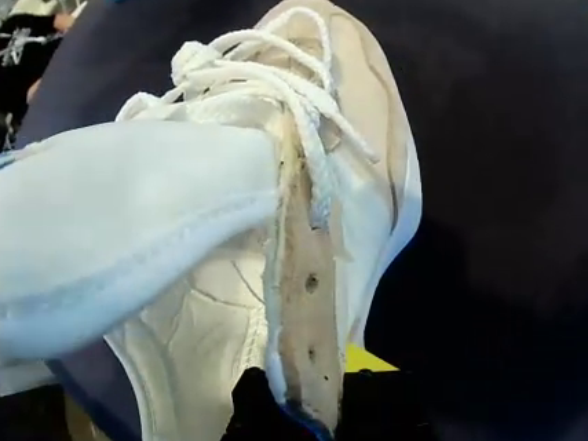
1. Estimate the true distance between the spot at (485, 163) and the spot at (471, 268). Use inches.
Straight line: 3.1 inches.
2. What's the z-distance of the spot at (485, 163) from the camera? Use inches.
I'd say 6.9 inches.
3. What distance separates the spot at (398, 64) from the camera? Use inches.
7.9 inches, roughly.
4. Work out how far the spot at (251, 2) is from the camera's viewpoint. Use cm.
25.0 centimeters from the camera.
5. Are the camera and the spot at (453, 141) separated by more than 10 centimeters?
yes
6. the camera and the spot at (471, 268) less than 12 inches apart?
yes
